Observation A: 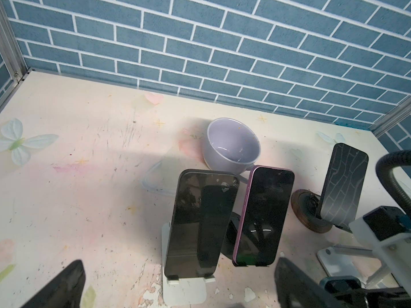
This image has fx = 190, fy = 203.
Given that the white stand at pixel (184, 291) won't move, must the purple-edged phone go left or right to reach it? left
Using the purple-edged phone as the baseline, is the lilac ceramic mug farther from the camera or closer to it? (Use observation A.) farther
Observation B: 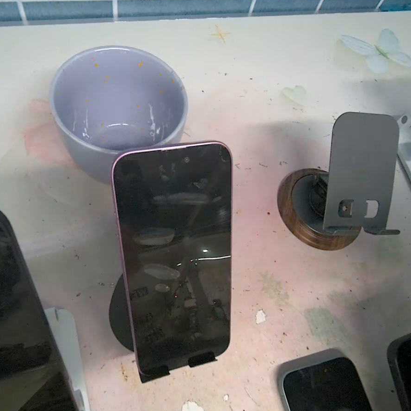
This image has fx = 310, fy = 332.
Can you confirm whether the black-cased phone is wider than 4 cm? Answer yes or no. yes
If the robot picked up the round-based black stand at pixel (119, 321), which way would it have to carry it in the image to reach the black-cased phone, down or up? up
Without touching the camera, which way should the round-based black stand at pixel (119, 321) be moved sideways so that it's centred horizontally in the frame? right
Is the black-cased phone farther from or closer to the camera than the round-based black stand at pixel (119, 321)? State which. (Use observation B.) closer
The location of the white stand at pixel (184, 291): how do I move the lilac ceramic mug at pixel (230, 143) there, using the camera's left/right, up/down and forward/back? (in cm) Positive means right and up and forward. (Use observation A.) -11.3, -21.5, -16.6
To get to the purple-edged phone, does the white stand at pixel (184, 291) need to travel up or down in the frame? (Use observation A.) up
